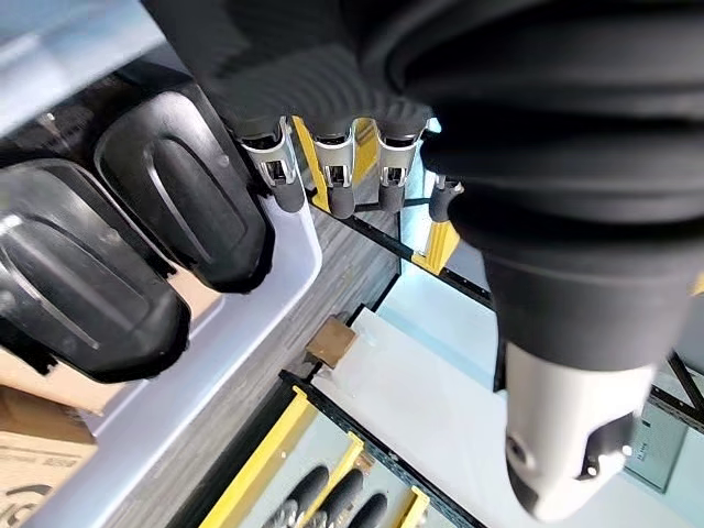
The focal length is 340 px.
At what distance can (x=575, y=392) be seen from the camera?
0.063 meters

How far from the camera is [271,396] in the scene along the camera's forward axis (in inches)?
59.67

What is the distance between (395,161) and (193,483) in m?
1.556

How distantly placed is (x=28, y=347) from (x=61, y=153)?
173 millimetres

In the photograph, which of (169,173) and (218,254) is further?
(218,254)

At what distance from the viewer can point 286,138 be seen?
0.431 ft

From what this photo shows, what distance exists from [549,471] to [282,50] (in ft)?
0.335

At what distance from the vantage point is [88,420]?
0.427m

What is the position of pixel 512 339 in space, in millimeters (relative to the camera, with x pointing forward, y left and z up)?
(69, -30, -11)

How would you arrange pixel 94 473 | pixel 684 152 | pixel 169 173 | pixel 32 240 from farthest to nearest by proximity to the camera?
pixel 94 473
pixel 169 173
pixel 32 240
pixel 684 152

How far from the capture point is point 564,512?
0.263 feet

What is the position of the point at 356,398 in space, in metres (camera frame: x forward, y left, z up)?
(1.744, 0.013, -0.581)

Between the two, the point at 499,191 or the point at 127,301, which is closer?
the point at 499,191

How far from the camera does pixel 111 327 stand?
1.197 feet

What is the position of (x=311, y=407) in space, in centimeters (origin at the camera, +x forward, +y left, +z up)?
(148.4, 20.5, -53.2)

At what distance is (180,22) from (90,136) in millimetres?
296

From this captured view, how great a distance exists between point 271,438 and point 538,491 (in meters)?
1.471

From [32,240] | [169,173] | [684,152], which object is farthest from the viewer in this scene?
[169,173]

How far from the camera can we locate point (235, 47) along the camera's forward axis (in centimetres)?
6.9

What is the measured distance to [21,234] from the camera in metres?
0.268

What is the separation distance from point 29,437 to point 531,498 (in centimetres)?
42.6

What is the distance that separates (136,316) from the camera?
382mm
